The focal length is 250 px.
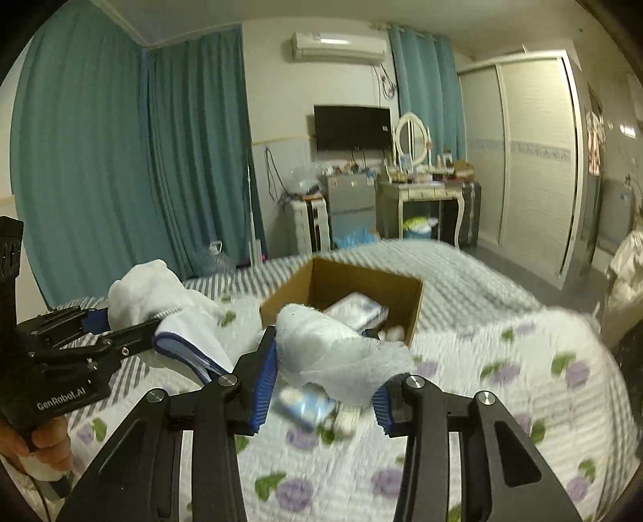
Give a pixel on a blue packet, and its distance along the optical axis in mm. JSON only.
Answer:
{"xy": [306, 402], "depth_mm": 311}

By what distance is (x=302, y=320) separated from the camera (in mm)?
114

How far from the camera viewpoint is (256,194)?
6.812 ft

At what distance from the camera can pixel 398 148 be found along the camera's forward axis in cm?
209.3

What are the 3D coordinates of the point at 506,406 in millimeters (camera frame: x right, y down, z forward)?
(228, 168, 204)

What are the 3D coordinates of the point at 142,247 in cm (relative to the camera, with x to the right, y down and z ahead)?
(-134.1, -17.1, 151.1)

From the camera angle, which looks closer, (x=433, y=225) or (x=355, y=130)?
(x=355, y=130)

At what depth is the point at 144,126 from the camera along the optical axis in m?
1.463

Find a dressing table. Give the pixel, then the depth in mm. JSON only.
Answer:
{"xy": [422, 193], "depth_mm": 1945}

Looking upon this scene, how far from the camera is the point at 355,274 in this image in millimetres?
468

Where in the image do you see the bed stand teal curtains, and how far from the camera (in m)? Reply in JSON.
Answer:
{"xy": [121, 161], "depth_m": 1.163}

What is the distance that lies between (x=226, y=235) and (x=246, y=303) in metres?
1.822

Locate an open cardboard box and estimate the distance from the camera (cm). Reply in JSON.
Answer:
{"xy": [414, 317], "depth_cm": 34.3}

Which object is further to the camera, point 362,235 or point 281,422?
point 362,235

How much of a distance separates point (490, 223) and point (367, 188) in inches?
58.02

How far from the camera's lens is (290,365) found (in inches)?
3.96

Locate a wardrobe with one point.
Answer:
(535, 153)

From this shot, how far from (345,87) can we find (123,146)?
192.8 centimetres

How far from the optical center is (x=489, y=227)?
2182mm

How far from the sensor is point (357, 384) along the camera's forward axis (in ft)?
0.280

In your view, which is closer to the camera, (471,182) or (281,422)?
(281,422)

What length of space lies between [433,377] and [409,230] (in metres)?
1.927

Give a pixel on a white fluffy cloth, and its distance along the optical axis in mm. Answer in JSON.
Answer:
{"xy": [326, 341], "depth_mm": 100}
